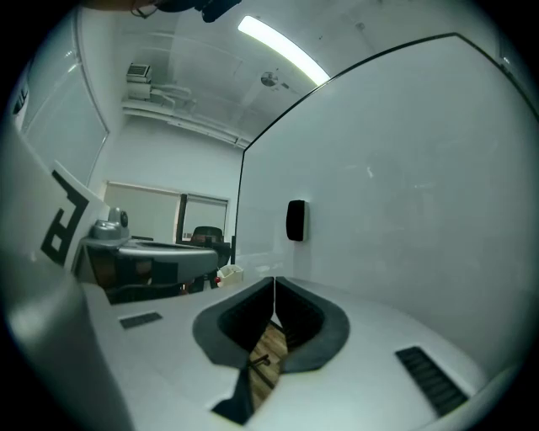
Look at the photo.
[request] Locate an eraser with one point.
[reply] (295, 221)
